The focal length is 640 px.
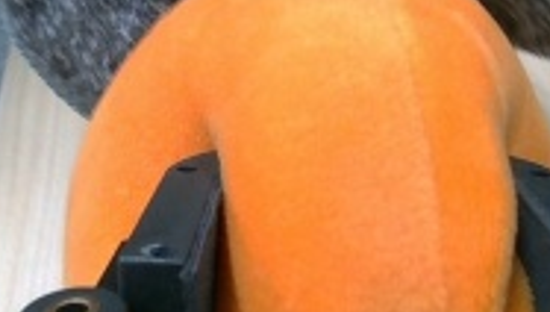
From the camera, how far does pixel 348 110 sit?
86 millimetres

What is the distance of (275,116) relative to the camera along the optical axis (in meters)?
0.087

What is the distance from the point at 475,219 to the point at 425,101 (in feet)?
0.056

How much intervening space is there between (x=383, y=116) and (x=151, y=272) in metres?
0.037

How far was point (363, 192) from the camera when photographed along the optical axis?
8.2 centimetres

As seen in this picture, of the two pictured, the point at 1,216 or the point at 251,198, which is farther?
the point at 1,216

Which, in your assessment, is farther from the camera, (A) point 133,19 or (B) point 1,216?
(B) point 1,216

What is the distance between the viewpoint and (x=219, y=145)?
0.303ft

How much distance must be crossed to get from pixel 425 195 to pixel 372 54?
0.021 m

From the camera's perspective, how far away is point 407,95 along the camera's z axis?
0.086 m

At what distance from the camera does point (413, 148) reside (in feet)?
0.273

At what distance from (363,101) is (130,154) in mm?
43

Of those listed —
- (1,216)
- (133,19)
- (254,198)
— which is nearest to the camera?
(254,198)

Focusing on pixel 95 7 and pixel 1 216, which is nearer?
pixel 95 7

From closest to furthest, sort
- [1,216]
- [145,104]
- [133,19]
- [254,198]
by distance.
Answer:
[254,198]
[145,104]
[133,19]
[1,216]

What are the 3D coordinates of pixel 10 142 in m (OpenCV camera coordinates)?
(-0.108, -0.006, 0.265)

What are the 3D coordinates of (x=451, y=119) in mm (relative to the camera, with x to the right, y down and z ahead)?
(24, -5, 85)

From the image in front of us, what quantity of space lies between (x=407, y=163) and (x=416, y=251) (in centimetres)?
1.2

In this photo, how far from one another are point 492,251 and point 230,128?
0.039m

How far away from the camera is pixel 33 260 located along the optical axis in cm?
22.1

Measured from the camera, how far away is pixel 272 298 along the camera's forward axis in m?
0.078

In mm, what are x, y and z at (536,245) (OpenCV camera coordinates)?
(34, 12, 82)

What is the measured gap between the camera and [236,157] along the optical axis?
0.088 meters
